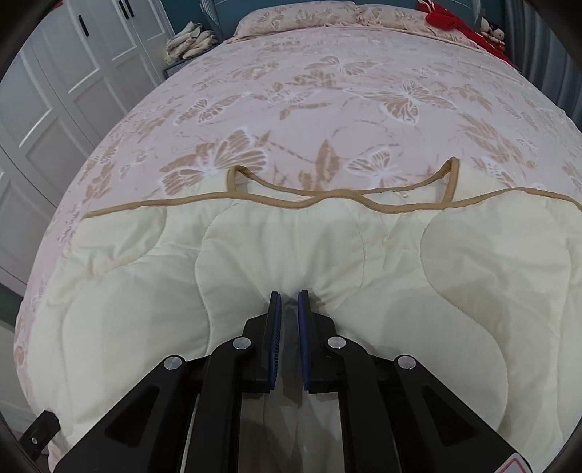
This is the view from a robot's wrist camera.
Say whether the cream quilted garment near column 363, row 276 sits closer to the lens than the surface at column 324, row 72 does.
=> Yep.
